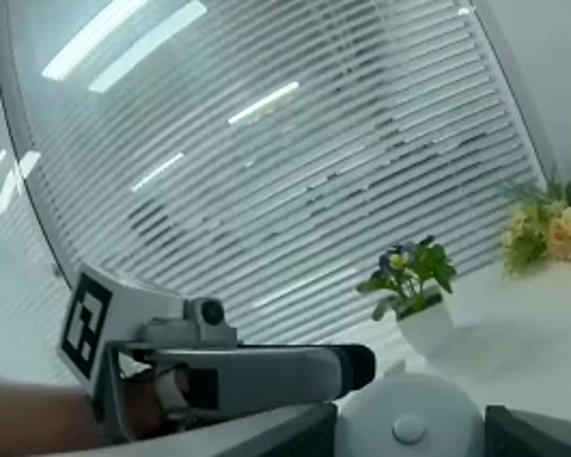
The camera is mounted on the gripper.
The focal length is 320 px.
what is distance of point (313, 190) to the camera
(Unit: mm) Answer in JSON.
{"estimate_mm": 628}

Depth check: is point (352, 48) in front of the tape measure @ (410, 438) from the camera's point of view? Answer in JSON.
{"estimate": false}

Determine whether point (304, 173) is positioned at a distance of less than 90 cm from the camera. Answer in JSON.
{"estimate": true}

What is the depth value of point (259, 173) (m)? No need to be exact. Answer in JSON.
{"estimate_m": 0.65}

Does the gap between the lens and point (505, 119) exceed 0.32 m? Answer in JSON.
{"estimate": true}

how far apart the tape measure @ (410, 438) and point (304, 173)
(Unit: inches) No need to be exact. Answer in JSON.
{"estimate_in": 23}

